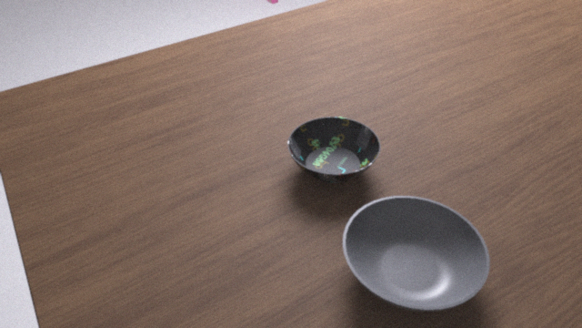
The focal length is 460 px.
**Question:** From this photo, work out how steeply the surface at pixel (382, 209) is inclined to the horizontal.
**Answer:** 62 degrees

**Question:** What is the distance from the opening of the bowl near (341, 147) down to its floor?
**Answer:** 0.035 m

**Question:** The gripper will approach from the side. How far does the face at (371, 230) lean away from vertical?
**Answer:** 47 degrees

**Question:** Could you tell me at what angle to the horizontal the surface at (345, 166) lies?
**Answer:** 0 degrees

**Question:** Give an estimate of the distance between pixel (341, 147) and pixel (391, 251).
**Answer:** 0.189 m

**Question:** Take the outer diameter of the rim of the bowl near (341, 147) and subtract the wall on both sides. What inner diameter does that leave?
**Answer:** 0.119 m

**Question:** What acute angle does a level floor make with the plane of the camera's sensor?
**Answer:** 49 degrees

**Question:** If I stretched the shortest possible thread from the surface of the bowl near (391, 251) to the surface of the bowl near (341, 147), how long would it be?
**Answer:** 0.051 m

